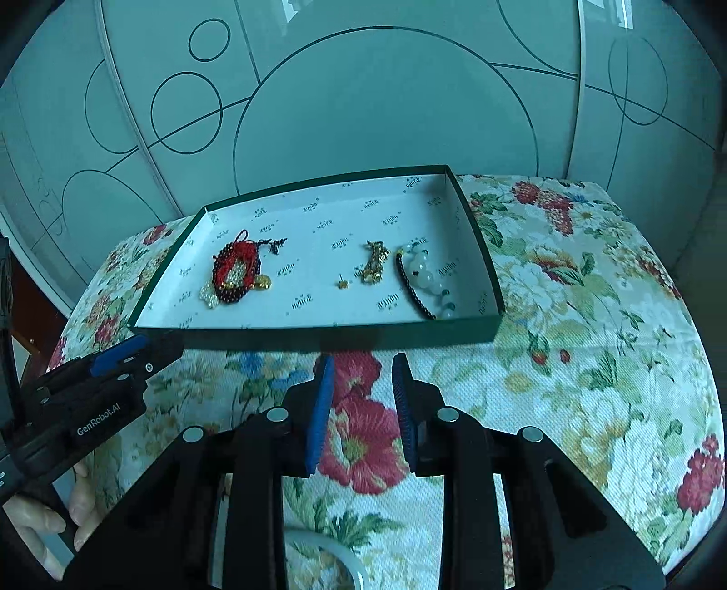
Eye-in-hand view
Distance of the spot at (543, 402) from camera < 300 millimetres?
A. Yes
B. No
A. Yes

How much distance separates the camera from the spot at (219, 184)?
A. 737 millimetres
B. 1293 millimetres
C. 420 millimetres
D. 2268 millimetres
C. 420 millimetres

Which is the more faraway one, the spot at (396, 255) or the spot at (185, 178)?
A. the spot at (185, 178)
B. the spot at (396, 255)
A. the spot at (185, 178)

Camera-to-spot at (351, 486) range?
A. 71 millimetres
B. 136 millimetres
B. 136 millimetres

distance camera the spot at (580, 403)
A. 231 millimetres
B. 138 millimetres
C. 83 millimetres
B. 138 millimetres

